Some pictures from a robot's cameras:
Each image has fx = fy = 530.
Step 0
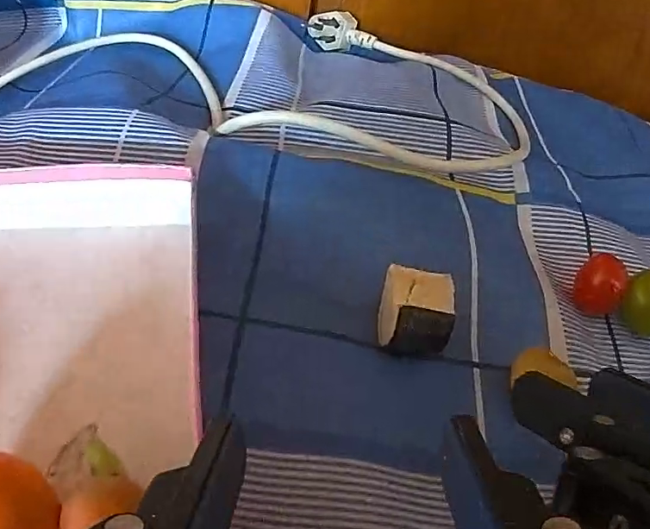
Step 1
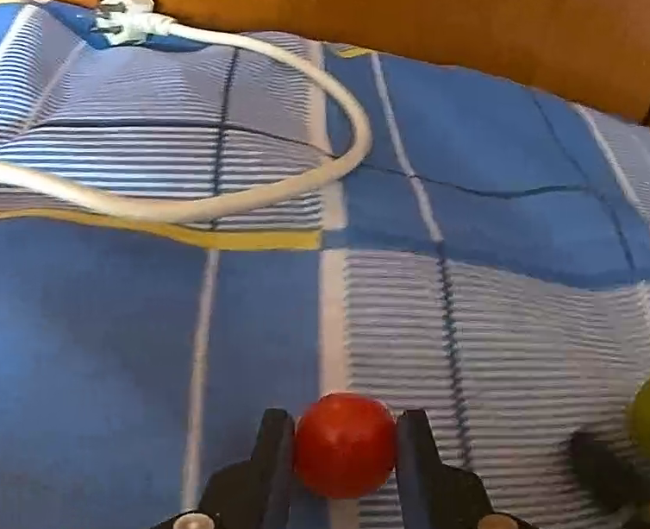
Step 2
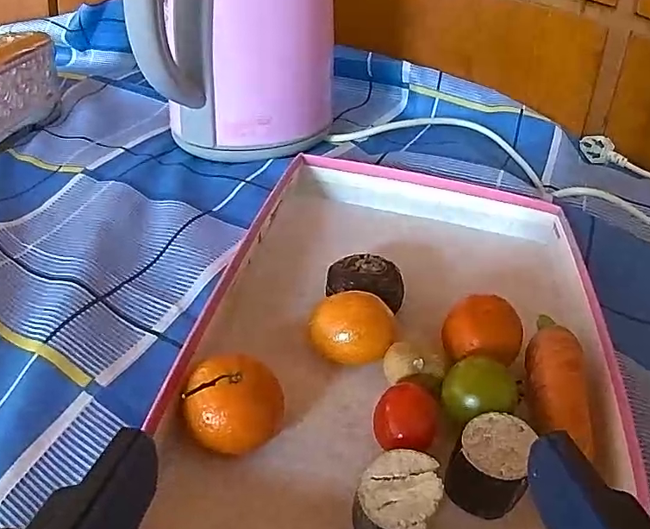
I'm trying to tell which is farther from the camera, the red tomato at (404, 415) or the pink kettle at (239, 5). The pink kettle
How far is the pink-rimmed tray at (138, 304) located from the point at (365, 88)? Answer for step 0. Around 199 millimetres
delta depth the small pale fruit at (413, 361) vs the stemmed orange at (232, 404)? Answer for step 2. Around 37 millimetres
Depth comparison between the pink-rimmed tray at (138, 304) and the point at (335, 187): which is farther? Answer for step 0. The point at (335, 187)
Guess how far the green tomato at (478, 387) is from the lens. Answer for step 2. Around 208 millimetres
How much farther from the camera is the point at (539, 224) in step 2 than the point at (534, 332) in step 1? 169 millimetres
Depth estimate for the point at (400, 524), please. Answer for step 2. Around 160 millimetres
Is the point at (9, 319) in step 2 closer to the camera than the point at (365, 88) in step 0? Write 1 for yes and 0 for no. 1
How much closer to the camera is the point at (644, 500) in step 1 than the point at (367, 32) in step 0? 282 millimetres
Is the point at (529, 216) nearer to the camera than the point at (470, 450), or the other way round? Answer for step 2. The point at (470, 450)
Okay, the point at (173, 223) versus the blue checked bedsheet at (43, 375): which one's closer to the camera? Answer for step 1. The blue checked bedsheet at (43, 375)
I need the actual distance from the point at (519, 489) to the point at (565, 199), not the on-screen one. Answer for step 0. Around 236 millimetres
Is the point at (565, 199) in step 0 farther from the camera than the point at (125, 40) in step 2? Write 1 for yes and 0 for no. 0
